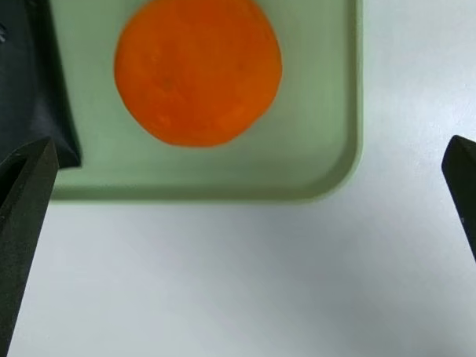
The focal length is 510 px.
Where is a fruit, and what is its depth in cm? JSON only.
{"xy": [197, 63], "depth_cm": 20.0}
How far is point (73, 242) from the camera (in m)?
0.335
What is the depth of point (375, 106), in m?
0.261
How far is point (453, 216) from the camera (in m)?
0.271
